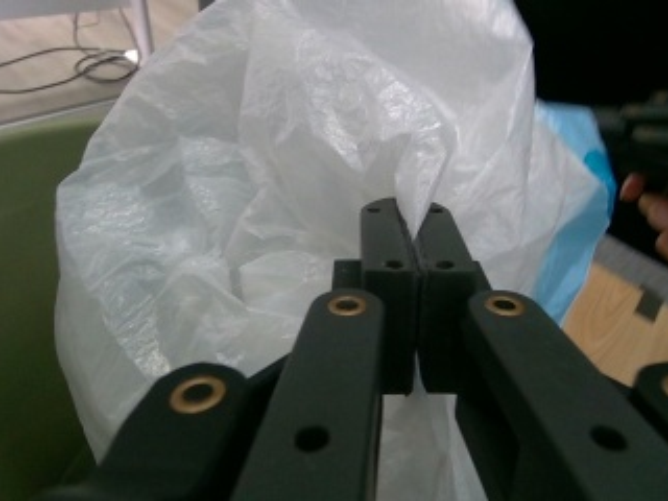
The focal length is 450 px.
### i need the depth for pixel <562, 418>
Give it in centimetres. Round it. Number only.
5

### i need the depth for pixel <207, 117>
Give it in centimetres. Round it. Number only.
17

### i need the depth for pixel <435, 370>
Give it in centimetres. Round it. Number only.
9

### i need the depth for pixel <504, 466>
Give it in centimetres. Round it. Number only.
6

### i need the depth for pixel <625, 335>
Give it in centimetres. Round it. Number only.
40

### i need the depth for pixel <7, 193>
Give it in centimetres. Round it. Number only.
19

